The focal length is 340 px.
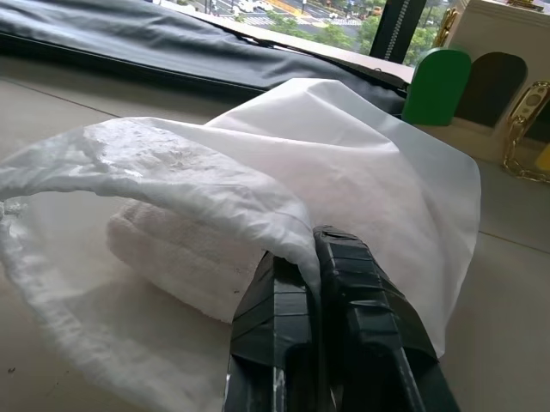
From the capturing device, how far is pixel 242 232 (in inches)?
2.80

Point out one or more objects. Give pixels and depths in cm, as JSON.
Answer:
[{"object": "towel", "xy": [180, 244], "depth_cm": 12.2}]

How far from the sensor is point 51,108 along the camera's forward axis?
303mm

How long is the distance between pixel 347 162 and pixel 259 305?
0.089 m

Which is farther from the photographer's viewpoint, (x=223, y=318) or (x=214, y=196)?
(x=223, y=318)

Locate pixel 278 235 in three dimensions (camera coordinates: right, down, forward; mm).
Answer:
(2, 6, 70)

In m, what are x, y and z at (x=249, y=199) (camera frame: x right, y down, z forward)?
(-0.004, -0.002, 0.076)

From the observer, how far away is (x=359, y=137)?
0.161 meters

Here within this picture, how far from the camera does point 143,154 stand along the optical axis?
94mm

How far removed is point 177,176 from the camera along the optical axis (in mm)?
83

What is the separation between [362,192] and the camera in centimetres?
12.7

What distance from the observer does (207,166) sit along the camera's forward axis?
0.300 feet

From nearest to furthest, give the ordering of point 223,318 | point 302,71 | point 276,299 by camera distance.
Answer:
point 276,299 < point 223,318 < point 302,71

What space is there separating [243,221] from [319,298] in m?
0.022

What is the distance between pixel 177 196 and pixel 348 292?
41mm

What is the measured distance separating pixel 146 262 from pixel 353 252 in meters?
0.083

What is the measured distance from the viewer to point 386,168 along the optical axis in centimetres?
13.9

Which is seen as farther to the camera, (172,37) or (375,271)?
(172,37)
